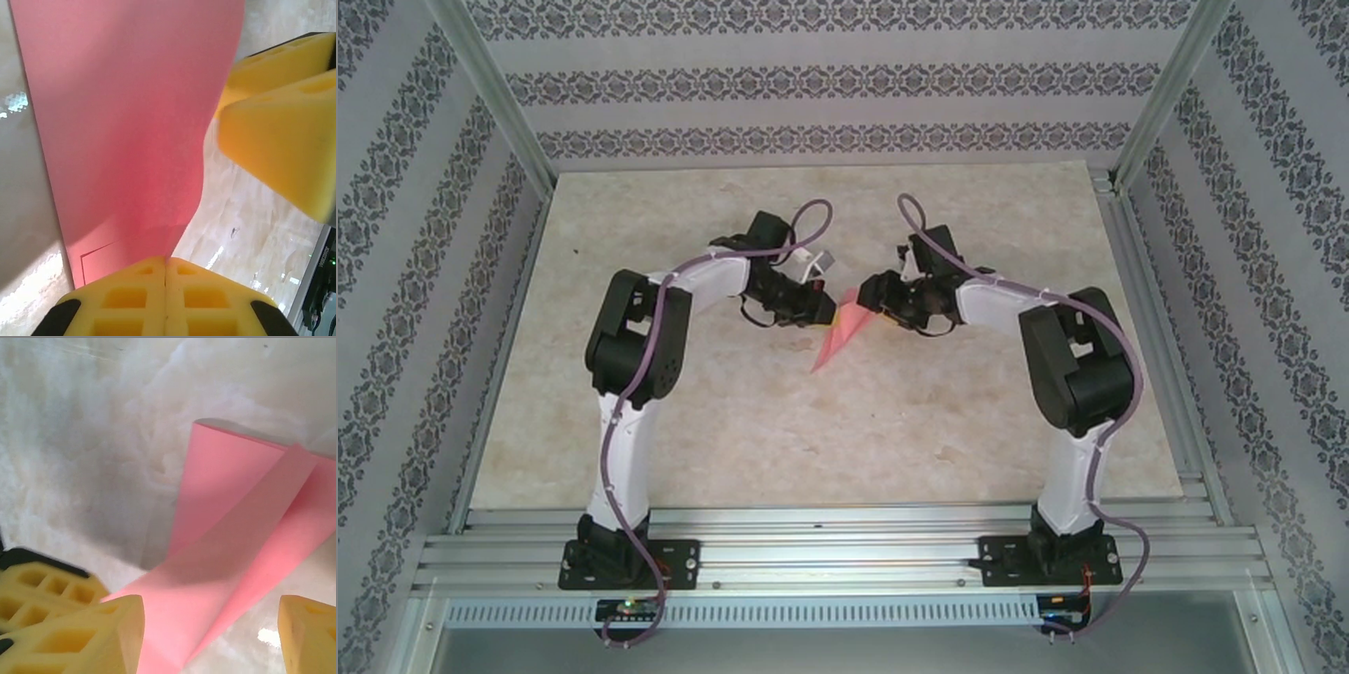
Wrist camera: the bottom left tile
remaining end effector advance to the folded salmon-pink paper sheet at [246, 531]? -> 2.4 centimeters
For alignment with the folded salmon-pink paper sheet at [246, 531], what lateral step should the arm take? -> Right: 1.3 centimeters
